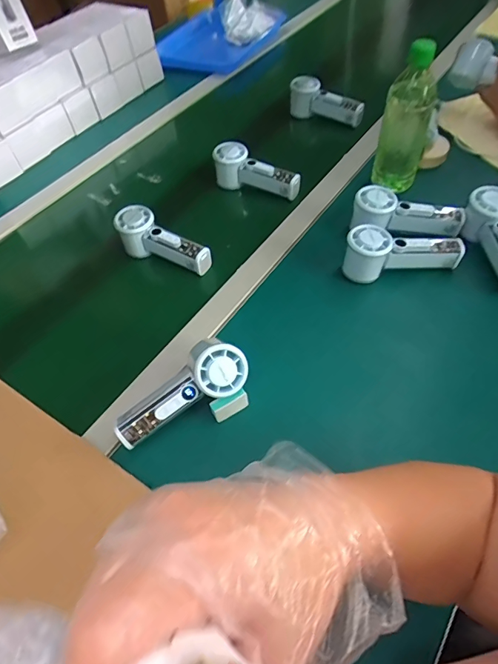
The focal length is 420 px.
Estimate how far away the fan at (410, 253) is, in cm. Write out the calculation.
Opposite edges: (346, 237), (464, 255)
True size ≈ 15.9 cm
Size in the image = √((464 - 346)² + (255 - 237)²) = 119 px
Depth = focal length × true size / size in the image = 420 × 15.9 / 119 = 56.1 cm
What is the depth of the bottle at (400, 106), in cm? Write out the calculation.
Opposite edges: (428, 38), (389, 189)
True size ≈ 23.1 cm
Size in the image = √((428 - 389)² + (189 - 38)²) = 156 px
Depth = focal length × true size / size in the image = 420 × 23.1 / 156 = 62.2 cm
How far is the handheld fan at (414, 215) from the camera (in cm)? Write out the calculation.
Opposite edges: (353, 205), (465, 217)
True size ≈ 16.2 cm
Size in the image = √((465 - 353)² + (217 - 205)²) = 113 px
Depth = focal length × true size / size in the image = 420 × 16.2 / 113 = 60.2 cm
